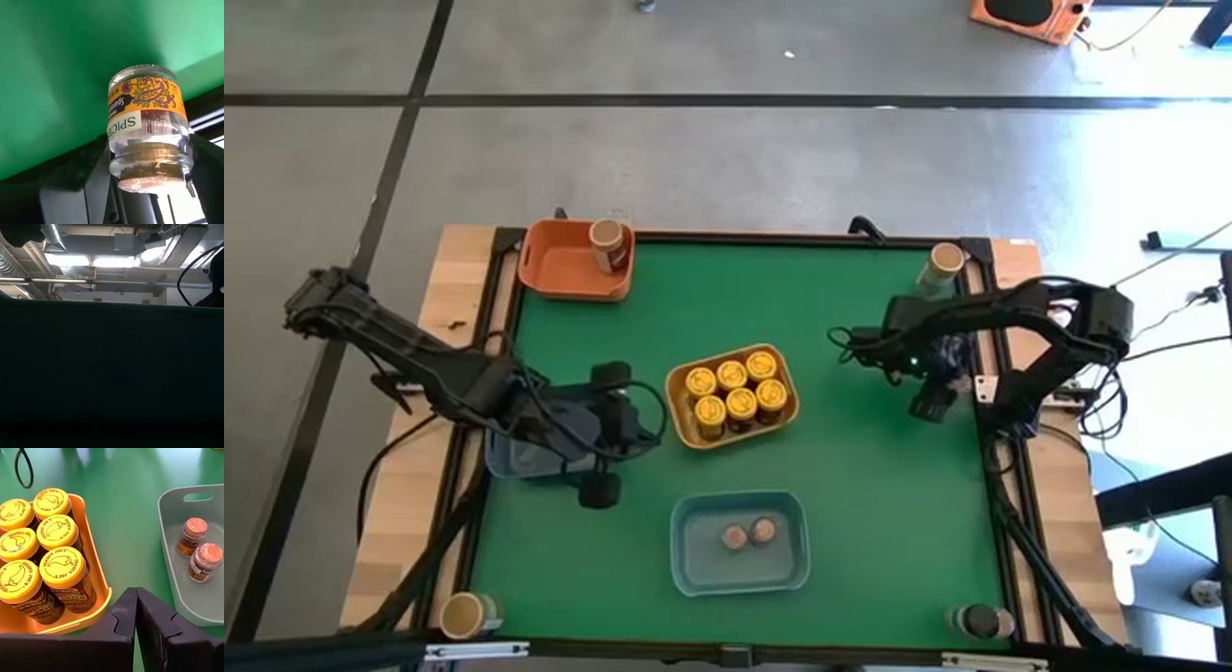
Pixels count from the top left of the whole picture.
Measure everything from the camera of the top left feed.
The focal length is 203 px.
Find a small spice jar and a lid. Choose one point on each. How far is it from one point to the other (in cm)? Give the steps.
Small spice jar: pixel (146, 127), depth: about 9.0 cm
Lid: pixel (148, 157), depth: about 8.5 cm
Gap across the image: about 1.2 cm
Depth gap = 9.0 - 8.5 = 0.5 cm
Total distance = sqrt(gap across the image^2 + depth gap^2) = sqrt(1.2^2 + 0.5^2) = 1.3 cm
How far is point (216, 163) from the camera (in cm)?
7.4
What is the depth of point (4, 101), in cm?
11.9
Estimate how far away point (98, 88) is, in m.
0.13
